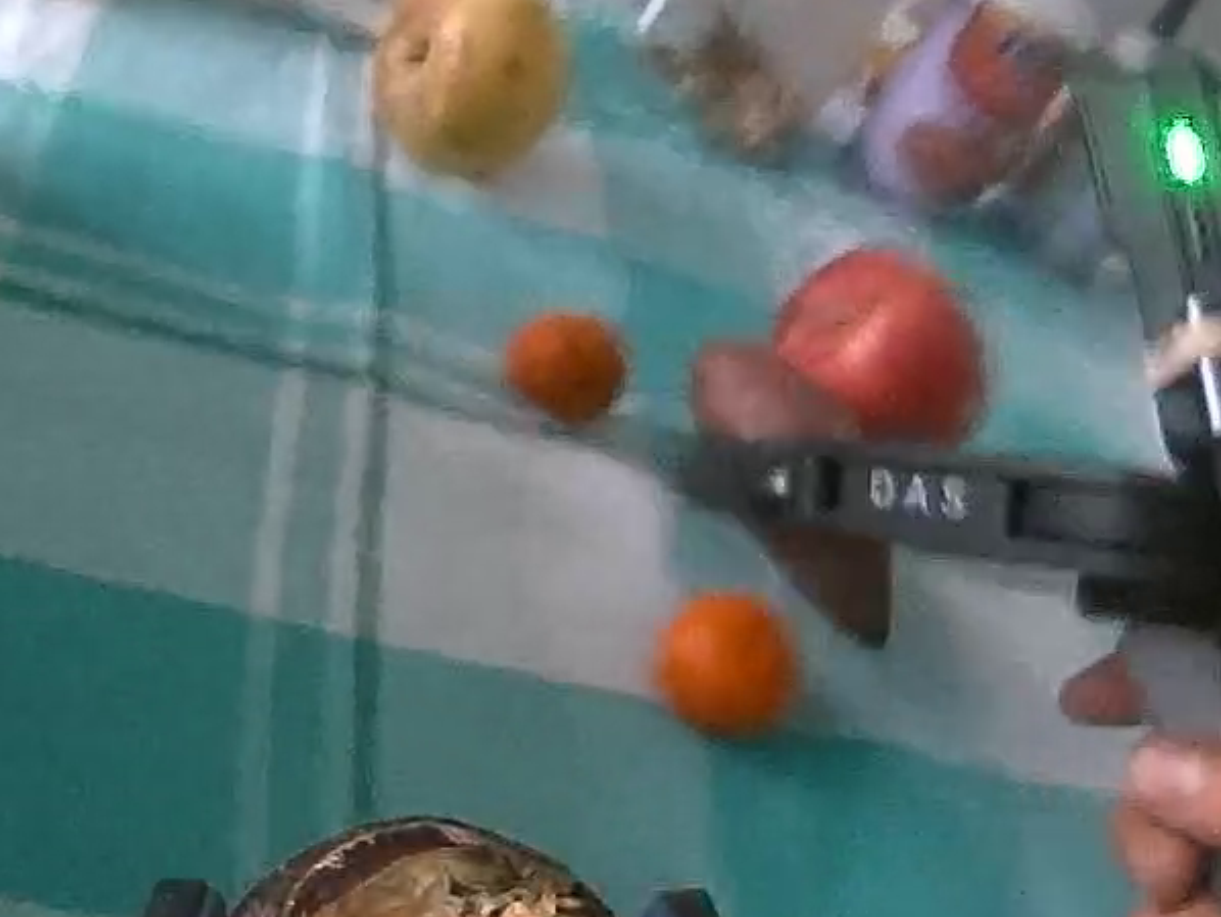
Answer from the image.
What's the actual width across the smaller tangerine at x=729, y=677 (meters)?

Just about 0.032 m.

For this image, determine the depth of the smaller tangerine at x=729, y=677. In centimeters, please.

27.0 cm from the camera.

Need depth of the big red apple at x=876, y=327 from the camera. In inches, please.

Close to 12.9 in.

